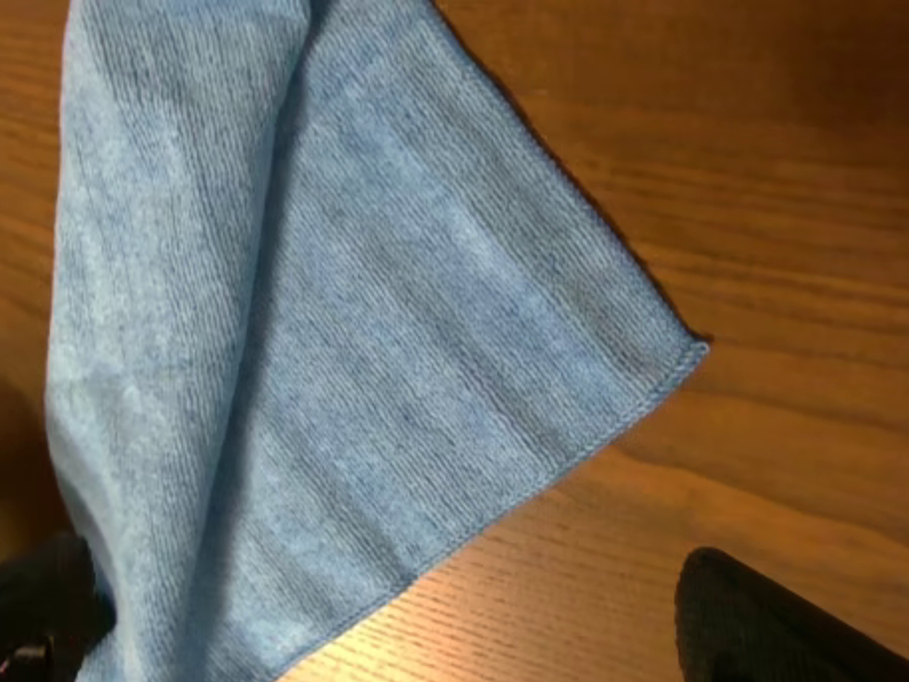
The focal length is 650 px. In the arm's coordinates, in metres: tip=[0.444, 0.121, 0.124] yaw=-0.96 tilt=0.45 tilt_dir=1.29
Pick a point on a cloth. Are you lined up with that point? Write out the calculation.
Cloth: at (368, 331)
Where the gripper would land: (494, 426)
Offset right in the image ≈ -0.045 m
Offset up in the image ≈ 0.032 m
Image right, in the arm's axes = (cos(yaw), sin(yaw)) = (cos(-0.96), sin(-0.96)) = (0.574, -0.819)
Image up, in the arm's axes = (-sin(yaw), cos(yaw)) = (0.819, 0.574)
Move = offset right × image right + offset up × image up = -0.045 × (0.574, -0.819) + 0.032 × (0.819, 0.574) = (0.000, 0.055) m
Target = tip + move = (0.444, 0.121) + (0.000, 0.055) = (0.444, 0.176) m
Distance to move = √(0.000² + 0.055²) = 0.055 m
Lined up (within 0.02 m)? 0.055 ≥ 0.02, so no
